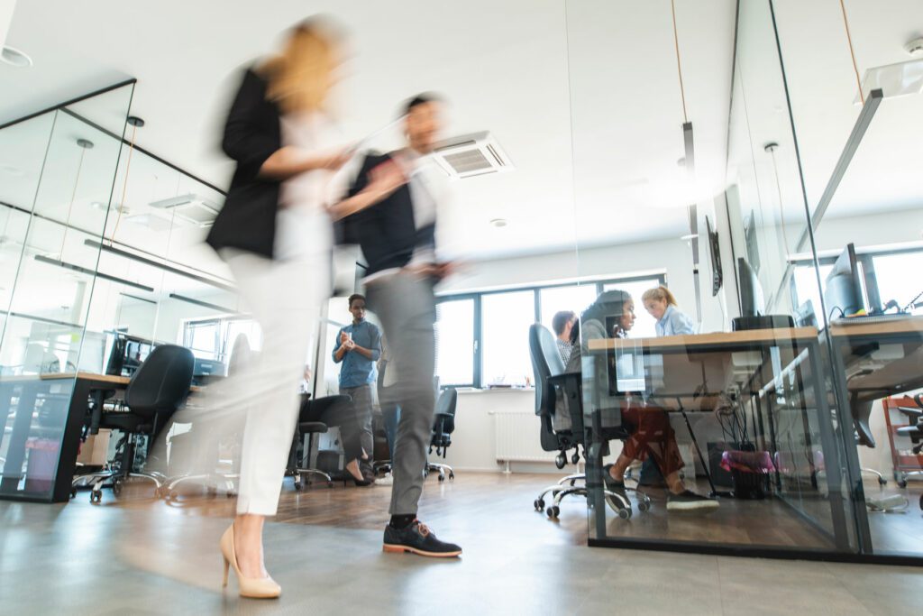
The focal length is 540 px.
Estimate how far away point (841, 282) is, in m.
1.81
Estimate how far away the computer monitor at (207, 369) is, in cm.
471.7
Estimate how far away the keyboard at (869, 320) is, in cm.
160.6
